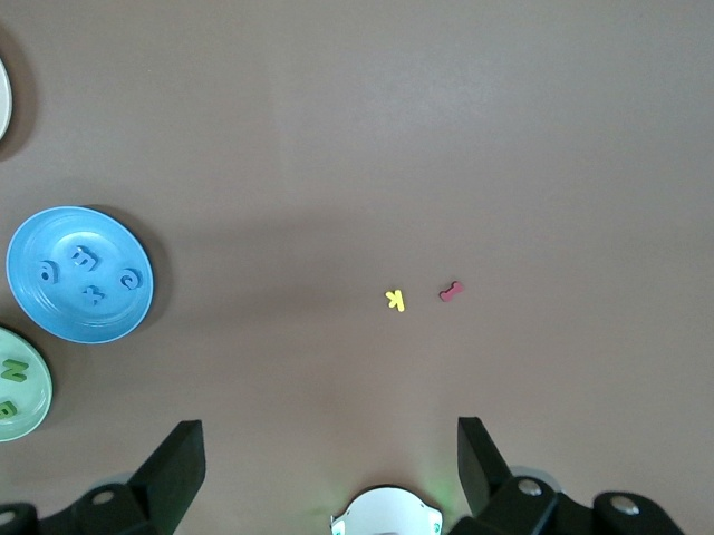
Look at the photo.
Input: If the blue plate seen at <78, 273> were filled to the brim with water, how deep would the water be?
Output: 0.017 metres.
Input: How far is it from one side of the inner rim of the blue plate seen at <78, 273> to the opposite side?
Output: 0.184 metres.
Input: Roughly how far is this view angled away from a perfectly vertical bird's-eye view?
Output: 16°.
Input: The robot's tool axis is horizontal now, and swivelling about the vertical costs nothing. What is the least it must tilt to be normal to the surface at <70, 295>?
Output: 87°.
